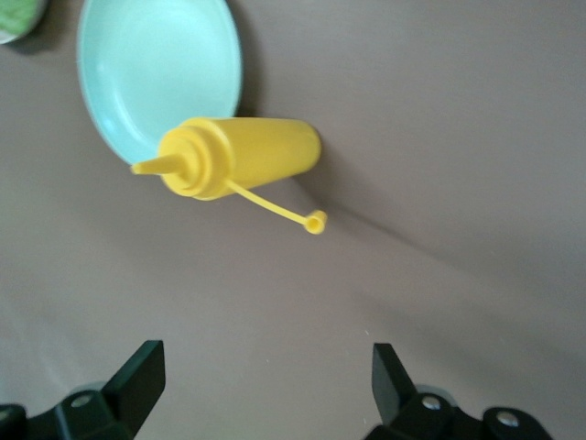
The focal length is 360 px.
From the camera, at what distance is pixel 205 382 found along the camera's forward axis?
45.8cm

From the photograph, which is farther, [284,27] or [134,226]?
[134,226]

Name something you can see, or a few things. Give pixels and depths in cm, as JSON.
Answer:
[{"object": "bottle", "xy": [244, 158], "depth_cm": 20.6}, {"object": "mint plate", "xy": [156, 65], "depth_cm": 35.8}]

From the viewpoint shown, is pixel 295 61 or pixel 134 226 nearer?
pixel 295 61

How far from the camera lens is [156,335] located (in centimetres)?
47.4

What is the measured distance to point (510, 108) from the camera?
9.80 inches

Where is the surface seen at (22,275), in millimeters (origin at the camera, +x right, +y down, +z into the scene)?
(-450, 88, 578)

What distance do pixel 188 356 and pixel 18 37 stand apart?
0.430 m

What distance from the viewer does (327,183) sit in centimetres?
32.0

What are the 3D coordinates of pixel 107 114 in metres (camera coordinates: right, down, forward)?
(-0.207, -0.119, 0.387)

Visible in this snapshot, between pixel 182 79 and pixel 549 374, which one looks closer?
pixel 549 374

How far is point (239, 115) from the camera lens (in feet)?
1.114

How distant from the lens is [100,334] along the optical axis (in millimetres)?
529

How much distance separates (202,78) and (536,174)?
29.5 centimetres

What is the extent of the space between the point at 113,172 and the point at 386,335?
36.4cm

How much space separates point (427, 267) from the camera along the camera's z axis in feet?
0.982

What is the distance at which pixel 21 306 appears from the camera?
1.982 feet

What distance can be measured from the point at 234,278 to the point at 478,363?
250 millimetres
